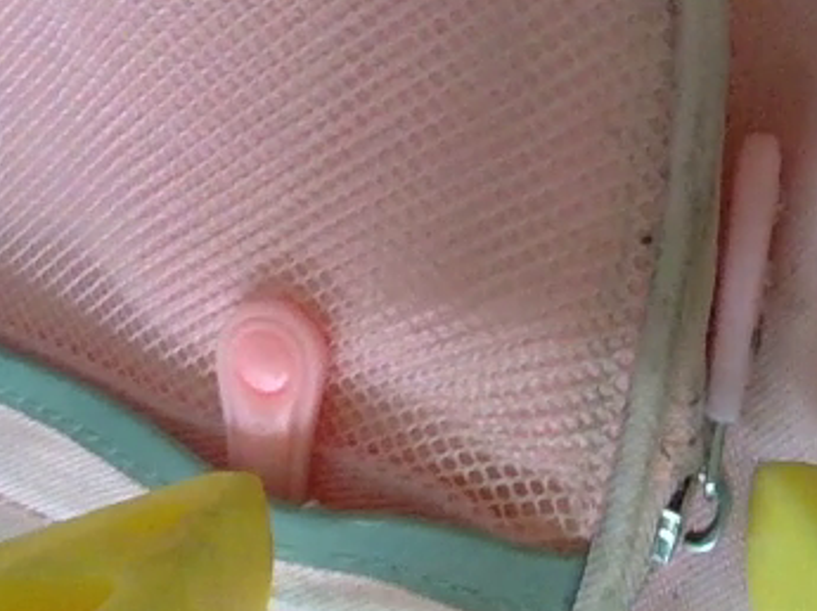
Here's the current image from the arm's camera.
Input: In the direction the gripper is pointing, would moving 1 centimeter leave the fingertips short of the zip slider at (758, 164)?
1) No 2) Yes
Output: 2)
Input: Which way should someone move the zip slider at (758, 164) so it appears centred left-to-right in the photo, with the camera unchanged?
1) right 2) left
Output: 2)
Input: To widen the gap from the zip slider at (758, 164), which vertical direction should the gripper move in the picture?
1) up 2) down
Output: 2)
